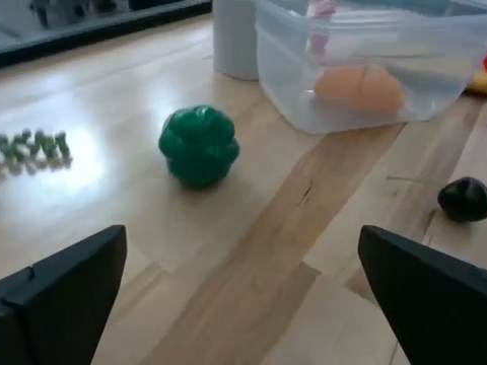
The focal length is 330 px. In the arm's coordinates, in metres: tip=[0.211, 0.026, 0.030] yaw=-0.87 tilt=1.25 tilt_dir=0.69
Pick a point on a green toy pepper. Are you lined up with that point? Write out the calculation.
Green toy pepper: pixel (197, 145)
Spot straight below the gripper: (241, 325)
Gap right in the picture ≈ -0.023 m
Gap up in the picture ≈ 0.085 m
Picture right, in the arm's axes = (cos(yaw), sin(yaw)) = (cos(-0.87), sin(-0.87)) = (0.645, -0.764)
Picture up, in the arm's axes = (-sin(yaw), cos(yaw)) = (0.764, 0.645)
Move = gap right × picture right + gap up × picture up = -0.023 × (0.645, -0.764) + 0.085 × (0.764, 0.645) = (0.050, 0.072) m
Target = tip + move = (0.211, 0.026) + (0.050, 0.072) = (0.261, 0.098) m
Length of the move = √(0.050² + 0.072²) = 0.088 m
Lined up (within 0.02 m)? 0.088 ≥ 0.02, so no
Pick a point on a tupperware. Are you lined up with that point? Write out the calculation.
Tupperware: pixel (370, 61)
Spot straight below the gripper: (241, 325)
Gap right in the picture ≈ 0.090 m
Gap up in the picture ≈ 0.147 m
Picture right, in the arm's axes = (cos(yaw), sin(yaw)) = (cos(-0.87), sin(-0.87)) = (0.645, -0.764)
Picture up, in the arm's axes = (-sin(yaw), cos(yaw)) = (0.764, 0.645)
Move = gap right × picture right + gap up × picture up = 0.090 × (0.645, -0.764) + 0.147 × (0.764, 0.645) = (0.170, 0.026) m
Target = tip + move = (0.211, 0.026) + (0.170, 0.026) = (0.381, 0.052) m
Length of the move = √(0.170² + 0.026²) = 0.172 m
Lined up (within 0.02 m)? 0.172 ≥ 0.02, so no
